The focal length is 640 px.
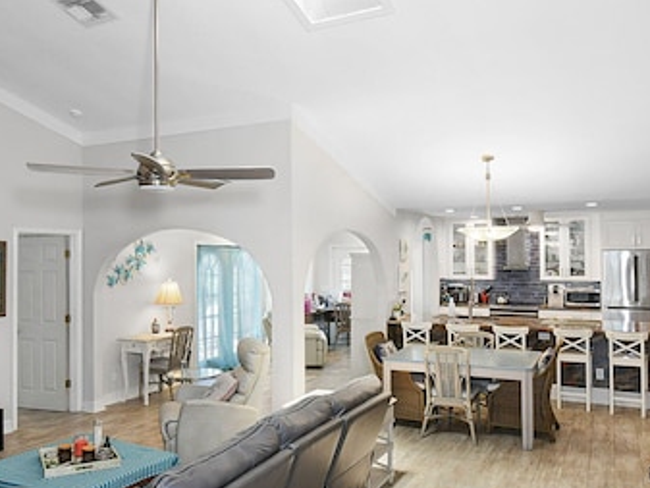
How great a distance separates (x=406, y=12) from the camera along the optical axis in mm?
4259

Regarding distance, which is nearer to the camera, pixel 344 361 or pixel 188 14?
pixel 188 14

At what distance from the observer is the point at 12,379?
6181mm

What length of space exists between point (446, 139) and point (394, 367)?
232 centimetres

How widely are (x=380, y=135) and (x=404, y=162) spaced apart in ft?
2.63

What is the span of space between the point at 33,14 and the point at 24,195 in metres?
2.32

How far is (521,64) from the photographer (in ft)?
16.1

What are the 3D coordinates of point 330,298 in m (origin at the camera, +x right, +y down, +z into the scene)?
(0.09, 1.04, 12.30)

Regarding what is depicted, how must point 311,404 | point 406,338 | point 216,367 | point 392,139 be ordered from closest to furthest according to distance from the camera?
point 311,404, point 392,139, point 406,338, point 216,367

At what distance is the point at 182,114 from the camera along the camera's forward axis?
20.4 feet

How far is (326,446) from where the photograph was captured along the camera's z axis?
333 centimetres

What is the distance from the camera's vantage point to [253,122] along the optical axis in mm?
6019

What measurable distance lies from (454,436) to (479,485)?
1334 mm

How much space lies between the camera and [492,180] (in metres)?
7.65

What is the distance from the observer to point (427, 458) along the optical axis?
554 cm

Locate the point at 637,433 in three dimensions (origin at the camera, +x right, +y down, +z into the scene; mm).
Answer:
(2983, 1816, 6315)

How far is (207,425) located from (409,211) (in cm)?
583

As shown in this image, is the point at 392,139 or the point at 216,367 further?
the point at 216,367

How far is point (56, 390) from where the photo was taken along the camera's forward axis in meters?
7.11

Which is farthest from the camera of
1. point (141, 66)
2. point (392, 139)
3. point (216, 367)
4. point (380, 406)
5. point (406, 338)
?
point (216, 367)

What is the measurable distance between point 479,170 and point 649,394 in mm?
3078

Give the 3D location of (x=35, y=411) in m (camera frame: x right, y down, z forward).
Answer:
(-3.29, 1.90, 7.03)

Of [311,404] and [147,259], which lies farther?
[147,259]
